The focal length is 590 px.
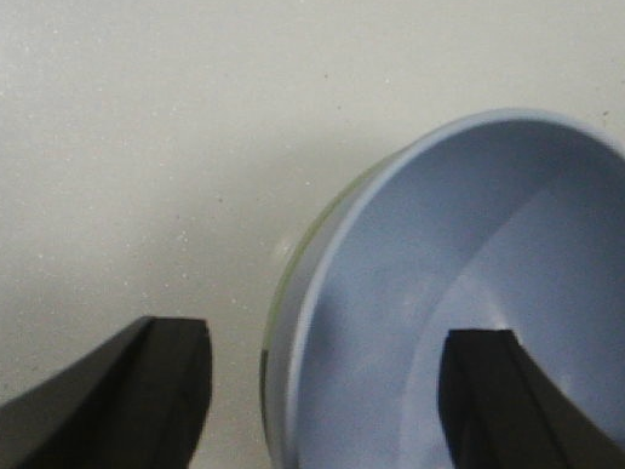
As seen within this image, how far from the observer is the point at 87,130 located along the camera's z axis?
20.7cm

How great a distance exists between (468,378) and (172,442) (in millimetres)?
47

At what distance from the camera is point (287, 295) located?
18.4 cm

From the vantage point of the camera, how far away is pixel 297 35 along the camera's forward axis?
0.216 metres

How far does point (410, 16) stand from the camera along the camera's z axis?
221 mm

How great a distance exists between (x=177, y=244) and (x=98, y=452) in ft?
0.435

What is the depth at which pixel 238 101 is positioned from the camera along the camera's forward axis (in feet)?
0.698

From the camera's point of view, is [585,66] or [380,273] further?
[585,66]

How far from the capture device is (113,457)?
79 mm

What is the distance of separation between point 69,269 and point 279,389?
10.8cm

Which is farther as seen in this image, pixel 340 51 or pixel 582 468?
pixel 340 51

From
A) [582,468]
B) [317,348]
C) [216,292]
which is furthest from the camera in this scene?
[216,292]

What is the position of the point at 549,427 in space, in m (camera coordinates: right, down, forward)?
(0.033, 0.027, 0.083)

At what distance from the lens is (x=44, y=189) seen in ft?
0.671

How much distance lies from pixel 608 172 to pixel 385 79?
0.086 meters

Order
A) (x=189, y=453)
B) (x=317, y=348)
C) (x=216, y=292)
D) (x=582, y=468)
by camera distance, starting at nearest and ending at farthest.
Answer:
1. (x=582, y=468)
2. (x=189, y=453)
3. (x=317, y=348)
4. (x=216, y=292)

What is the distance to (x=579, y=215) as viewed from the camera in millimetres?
187

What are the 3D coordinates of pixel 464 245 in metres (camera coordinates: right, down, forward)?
(0.052, 0.004, 0.201)

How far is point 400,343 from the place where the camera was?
0.202 metres

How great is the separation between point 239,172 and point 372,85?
5.9cm

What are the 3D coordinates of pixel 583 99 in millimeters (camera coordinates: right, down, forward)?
(105, -52, 228)

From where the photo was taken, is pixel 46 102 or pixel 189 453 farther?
pixel 46 102

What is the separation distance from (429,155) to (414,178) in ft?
0.036
